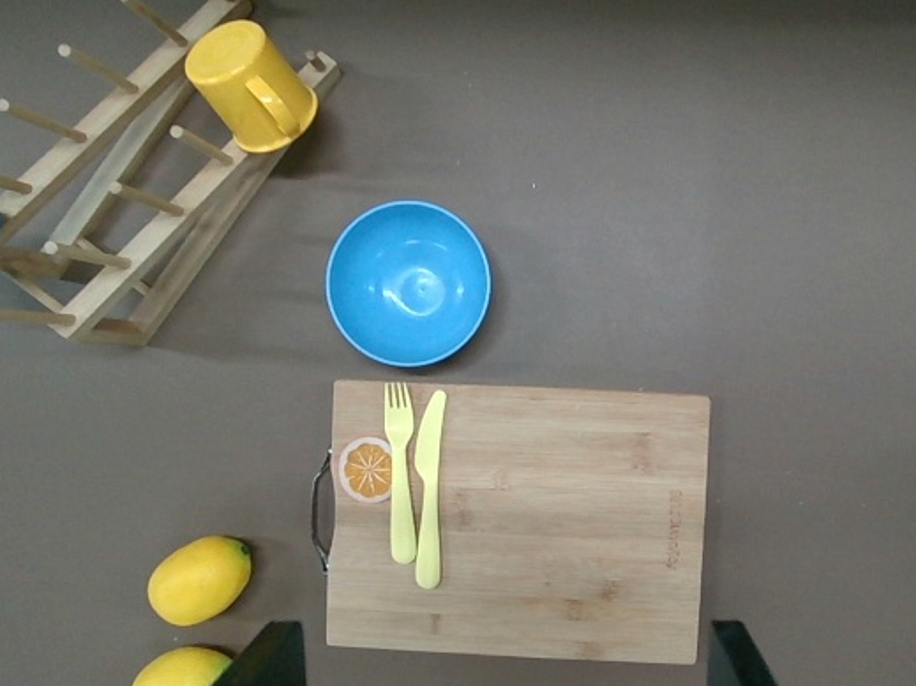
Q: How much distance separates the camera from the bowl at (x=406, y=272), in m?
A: 0.587 meters
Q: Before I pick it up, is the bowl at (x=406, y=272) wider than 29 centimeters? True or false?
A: false
